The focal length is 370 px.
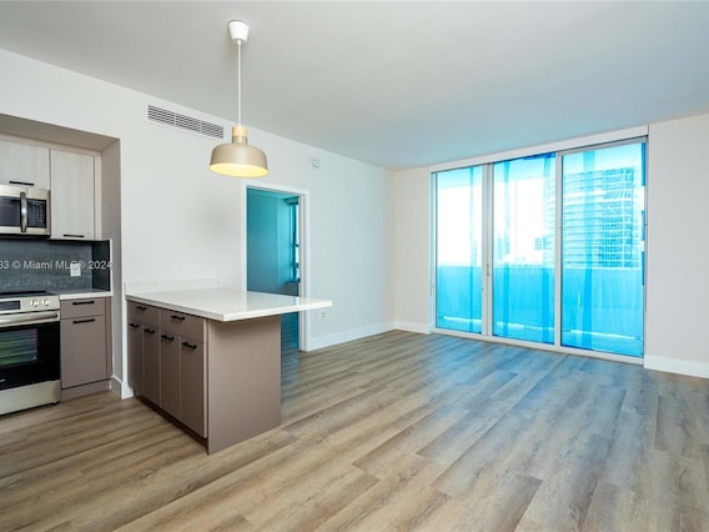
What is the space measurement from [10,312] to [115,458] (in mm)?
1509

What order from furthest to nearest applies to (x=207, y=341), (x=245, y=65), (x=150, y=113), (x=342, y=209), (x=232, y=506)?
(x=342, y=209) > (x=150, y=113) > (x=245, y=65) > (x=207, y=341) > (x=232, y=506)

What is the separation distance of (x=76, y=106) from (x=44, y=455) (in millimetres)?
2595

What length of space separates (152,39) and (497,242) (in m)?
4.65

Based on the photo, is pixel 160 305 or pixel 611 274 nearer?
pixel 160 305

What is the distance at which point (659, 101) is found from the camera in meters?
3.51

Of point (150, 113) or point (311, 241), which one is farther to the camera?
point (311, 241)

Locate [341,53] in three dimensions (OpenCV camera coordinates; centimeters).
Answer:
(-10, -155, 268)

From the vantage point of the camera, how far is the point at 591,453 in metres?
2.39

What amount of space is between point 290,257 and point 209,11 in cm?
661

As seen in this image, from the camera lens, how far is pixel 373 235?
236 inches

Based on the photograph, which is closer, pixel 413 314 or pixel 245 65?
pixel 245 65

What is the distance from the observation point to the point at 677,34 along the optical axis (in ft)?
8.05

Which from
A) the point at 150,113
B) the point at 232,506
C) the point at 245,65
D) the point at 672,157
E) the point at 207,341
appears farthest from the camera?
the point at 672,157

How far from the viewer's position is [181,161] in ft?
11.8

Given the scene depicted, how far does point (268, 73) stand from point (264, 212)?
530cm

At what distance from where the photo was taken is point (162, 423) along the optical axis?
2781 mm

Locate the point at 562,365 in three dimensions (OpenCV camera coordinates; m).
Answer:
(2.41, 1.15, 4.28)

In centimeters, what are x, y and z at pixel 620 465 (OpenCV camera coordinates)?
(163, 122, 226)

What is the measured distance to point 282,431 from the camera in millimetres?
2674

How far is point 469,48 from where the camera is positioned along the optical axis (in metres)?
2.61

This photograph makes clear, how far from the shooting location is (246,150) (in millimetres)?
2243

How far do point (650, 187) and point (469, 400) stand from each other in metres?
3.19
